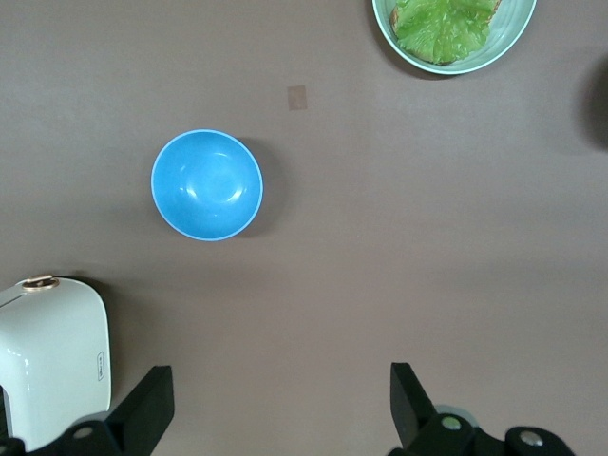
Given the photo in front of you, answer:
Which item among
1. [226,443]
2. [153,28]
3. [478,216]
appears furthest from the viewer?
[226,443]

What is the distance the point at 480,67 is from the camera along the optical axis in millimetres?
471

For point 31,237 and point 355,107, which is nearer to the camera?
point 355,107

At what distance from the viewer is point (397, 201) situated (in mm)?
505

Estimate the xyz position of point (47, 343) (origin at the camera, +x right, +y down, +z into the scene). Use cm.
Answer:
(-29.2, 12.6, 41.1)

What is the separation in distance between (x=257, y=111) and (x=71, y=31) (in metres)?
0.250

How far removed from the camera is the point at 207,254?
520mm

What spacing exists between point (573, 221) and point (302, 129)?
0.400 m

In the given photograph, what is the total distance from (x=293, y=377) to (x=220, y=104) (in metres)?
0.408

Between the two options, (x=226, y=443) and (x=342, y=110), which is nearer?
(x=342, y=110)

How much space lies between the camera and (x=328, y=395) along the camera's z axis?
56.8 cm

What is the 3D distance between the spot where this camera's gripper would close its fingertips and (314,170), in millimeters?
363

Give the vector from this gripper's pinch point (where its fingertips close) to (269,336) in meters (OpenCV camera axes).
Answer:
(-0.046, 0.093, 0.382)

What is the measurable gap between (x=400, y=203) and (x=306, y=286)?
0.577 feet

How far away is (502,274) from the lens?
0.529 m

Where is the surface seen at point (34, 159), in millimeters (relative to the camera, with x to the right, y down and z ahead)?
(-366, -98, 490)

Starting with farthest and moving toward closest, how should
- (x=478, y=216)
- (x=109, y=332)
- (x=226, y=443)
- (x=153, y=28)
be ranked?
(x=226, y=443)
(x=109, y=332)
(x=478, y=216)
(x=153, y=28)

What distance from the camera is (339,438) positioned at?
58.6cm

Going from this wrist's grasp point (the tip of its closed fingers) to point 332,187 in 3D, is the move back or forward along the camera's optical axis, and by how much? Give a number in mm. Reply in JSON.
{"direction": "forward", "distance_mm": 336}

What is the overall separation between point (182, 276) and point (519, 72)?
0.530 metres

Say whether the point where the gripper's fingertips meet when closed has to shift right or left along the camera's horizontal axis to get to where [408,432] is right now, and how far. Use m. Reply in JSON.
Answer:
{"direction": "right", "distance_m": 0.044}

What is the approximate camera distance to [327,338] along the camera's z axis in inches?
21.56

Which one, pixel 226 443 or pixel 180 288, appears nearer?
pixel 180 288

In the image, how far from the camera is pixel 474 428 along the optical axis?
0.103m

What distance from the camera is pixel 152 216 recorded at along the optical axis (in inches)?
20.01

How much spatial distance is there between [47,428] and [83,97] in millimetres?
404

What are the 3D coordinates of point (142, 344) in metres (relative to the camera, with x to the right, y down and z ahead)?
(-0.246, 0.168, 0.549)
